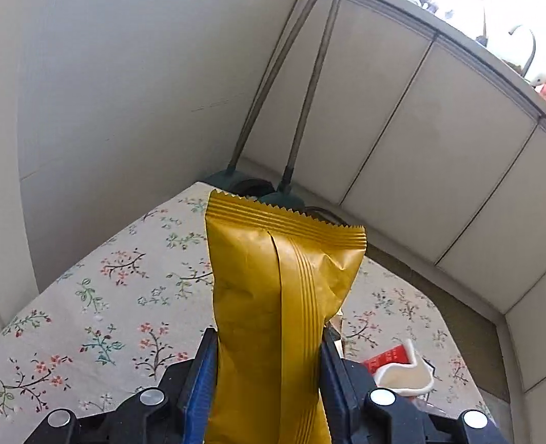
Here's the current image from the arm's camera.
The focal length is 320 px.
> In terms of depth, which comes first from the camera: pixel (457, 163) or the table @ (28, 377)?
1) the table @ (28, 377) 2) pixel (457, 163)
1) the table @ (28, 377)
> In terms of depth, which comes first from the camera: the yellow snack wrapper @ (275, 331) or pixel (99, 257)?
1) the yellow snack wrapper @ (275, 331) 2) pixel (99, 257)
1) the yellow snack wrapper @ (275, 331)
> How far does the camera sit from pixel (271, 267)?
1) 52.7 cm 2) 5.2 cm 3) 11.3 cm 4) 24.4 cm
3) 11.3 cm
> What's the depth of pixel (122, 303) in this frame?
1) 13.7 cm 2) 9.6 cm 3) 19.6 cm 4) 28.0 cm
4) 28.0 cm
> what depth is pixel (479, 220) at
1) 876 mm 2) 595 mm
1) 876 mm
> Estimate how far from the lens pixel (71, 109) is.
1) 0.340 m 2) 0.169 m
1) 0.340 m
